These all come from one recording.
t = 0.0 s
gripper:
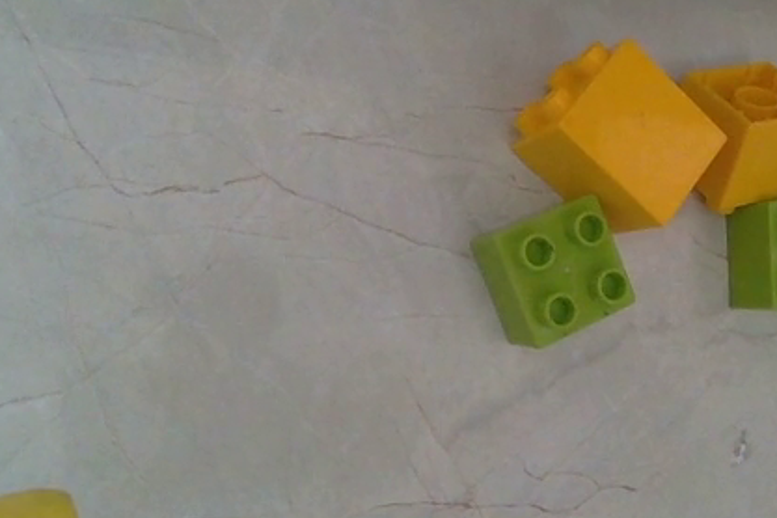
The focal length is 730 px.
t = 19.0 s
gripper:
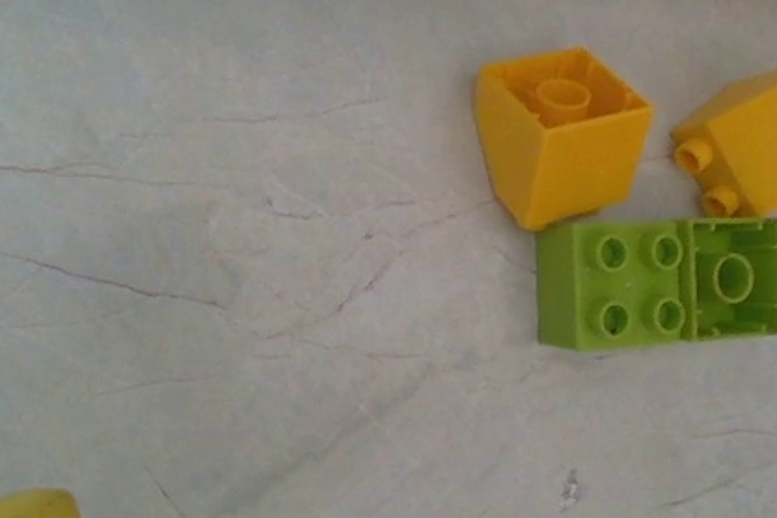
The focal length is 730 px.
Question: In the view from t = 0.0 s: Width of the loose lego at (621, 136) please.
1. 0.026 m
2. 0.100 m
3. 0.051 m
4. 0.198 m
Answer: 3

